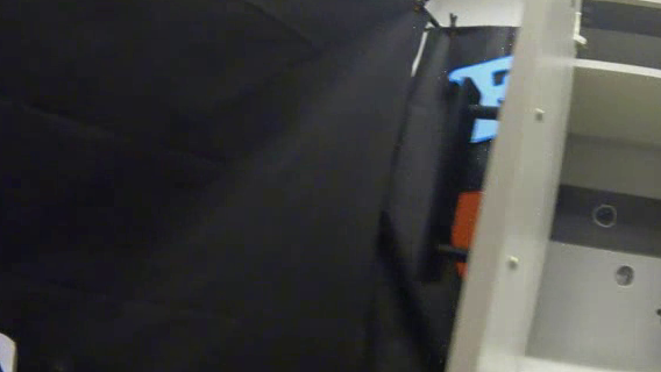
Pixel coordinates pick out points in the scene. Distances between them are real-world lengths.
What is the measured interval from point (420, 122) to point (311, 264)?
65.3 centimetres

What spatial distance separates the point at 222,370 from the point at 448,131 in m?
1.038

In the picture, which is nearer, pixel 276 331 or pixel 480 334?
pixel 480 334

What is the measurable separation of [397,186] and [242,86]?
684 mm

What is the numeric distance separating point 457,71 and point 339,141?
0.581 meters

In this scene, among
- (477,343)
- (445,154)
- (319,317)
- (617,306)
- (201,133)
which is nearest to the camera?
(477,343)

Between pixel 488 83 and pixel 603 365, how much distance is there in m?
1.100

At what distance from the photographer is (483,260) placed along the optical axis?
0.143 metres

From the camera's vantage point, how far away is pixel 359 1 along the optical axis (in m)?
0.929

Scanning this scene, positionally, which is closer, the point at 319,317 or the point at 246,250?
the point at 246,250

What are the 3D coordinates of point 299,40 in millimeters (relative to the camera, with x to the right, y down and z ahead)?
(-102, -371, 813)

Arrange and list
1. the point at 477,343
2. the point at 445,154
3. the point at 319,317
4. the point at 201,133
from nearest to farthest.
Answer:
the point at 477,343, the point at 201,133, the point at 319,317, the point at 445,154

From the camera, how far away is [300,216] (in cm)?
93.9

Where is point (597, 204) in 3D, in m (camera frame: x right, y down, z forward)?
(0.429, 0.027, 0.501)

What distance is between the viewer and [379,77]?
3.728 feet

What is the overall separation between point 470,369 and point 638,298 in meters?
0.527

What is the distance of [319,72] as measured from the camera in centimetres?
90.8

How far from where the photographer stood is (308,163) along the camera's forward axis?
0.945 meters

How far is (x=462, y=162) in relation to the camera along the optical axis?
115.3cm

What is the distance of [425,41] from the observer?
1.369m

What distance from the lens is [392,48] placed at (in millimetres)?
1160

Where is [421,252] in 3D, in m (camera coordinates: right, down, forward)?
(0.279, 0.236, 1.131)

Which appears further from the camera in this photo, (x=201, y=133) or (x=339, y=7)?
(x=339, y=7)
